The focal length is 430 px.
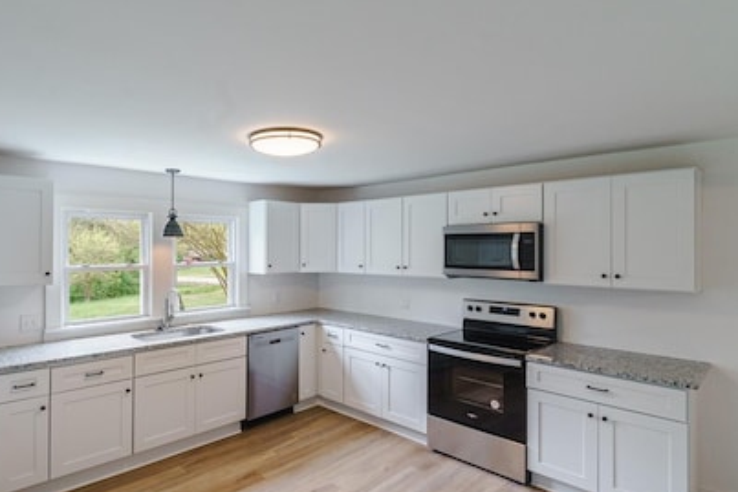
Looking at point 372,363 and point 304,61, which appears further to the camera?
point 372,363

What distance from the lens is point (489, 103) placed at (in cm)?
220

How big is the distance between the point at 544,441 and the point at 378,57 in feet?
8.80

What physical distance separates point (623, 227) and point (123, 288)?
3839mm

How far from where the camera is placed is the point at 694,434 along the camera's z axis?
9.33 feet

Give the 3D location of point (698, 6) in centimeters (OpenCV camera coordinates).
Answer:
(91, -67, 142)

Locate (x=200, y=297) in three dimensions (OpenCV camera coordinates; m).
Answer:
(-1.72, 0.52, 4.12)

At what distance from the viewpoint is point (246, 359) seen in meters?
3.68

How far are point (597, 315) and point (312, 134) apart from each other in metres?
2.47

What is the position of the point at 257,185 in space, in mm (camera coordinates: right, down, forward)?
(-1250, -639, 4595)

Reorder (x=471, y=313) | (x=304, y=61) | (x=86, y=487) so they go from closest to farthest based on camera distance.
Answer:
(x=304, y=61)
(x=86, y=487)
(x=471, y=313)

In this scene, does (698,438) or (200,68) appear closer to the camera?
(200,68)

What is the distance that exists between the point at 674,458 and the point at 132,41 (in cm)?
333

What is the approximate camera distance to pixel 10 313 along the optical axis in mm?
2823

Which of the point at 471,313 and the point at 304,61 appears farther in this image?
the point at 471,313

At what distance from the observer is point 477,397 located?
3320mm

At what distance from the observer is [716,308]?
3.05m

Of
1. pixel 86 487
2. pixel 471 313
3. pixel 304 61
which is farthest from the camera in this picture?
pixel 471 313

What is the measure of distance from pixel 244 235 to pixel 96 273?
4.89ft

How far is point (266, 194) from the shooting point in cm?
467

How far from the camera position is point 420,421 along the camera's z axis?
3.63 m

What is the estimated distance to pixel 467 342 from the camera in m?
3.41

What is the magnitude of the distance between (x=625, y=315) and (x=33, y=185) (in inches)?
167
